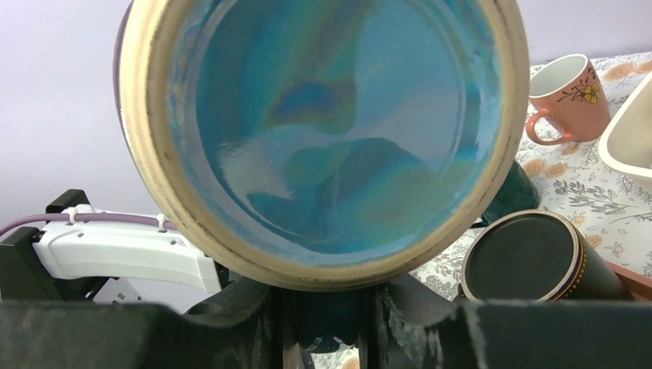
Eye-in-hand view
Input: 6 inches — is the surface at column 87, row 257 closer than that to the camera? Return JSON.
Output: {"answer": false}
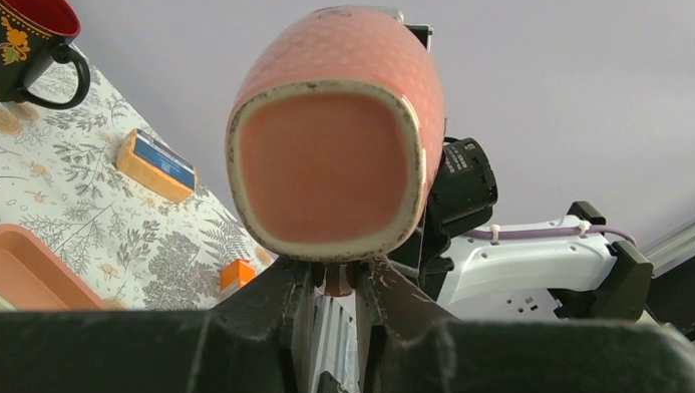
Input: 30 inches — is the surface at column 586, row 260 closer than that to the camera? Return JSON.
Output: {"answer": true}
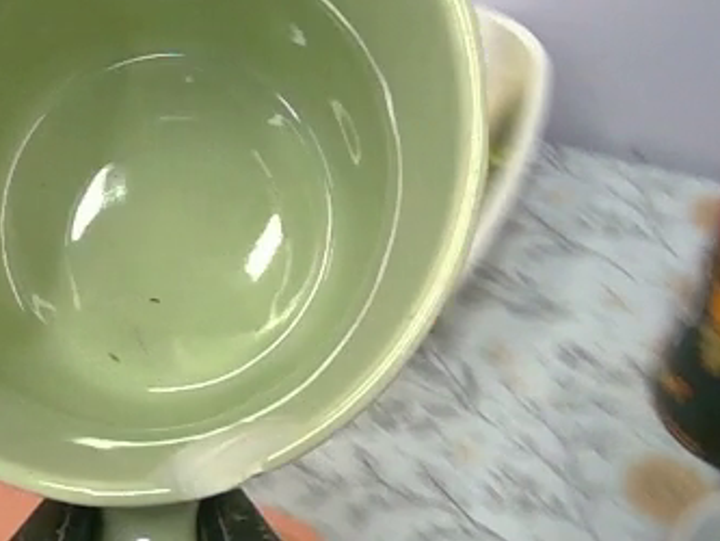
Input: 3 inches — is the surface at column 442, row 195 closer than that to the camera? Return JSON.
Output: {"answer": false}
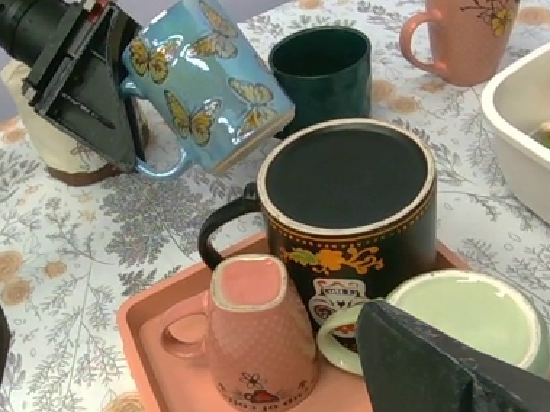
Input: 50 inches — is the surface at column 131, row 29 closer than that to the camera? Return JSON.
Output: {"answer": true}
